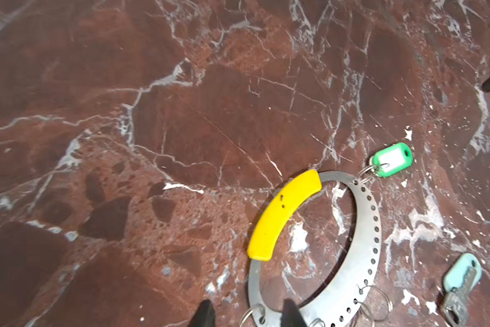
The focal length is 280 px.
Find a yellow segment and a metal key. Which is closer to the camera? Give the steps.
Yellow segment: at (281, 214), depth ≈ 20.1 cm
Metal key: at (462, 291), depth ≈ 23.0 cm
Compare the depths: 20.1 < 23.0
Closer to the camera: yellow segment
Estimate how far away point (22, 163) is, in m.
0.167
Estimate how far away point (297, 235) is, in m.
0.207
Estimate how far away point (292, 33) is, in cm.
26.4
